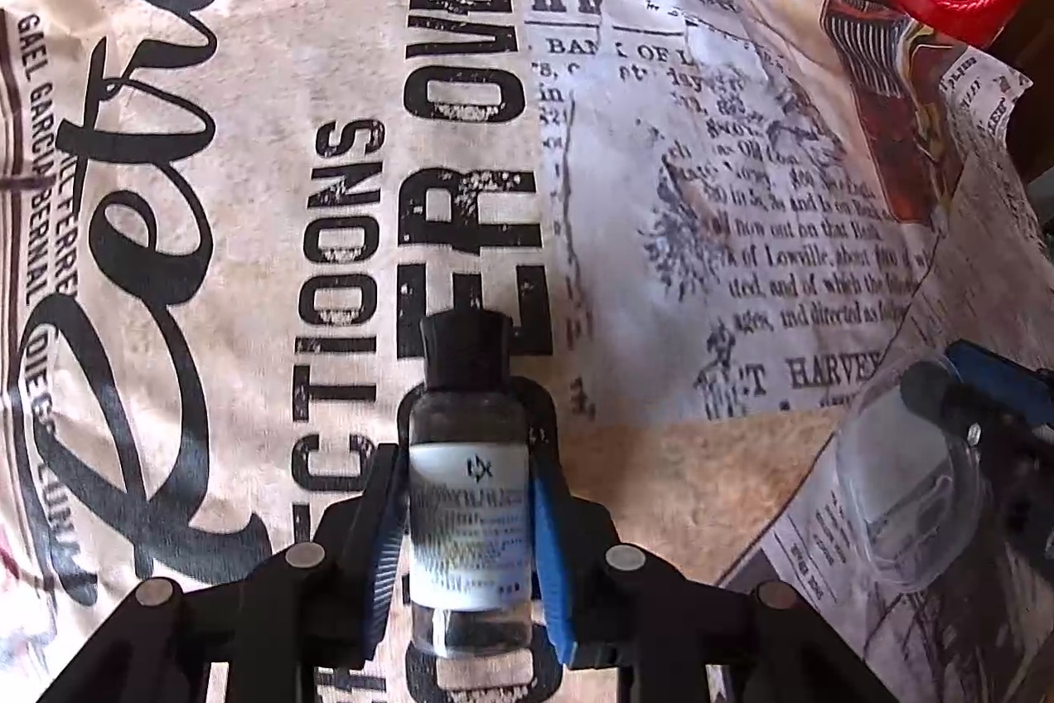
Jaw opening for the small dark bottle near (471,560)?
2.6 centimeters.

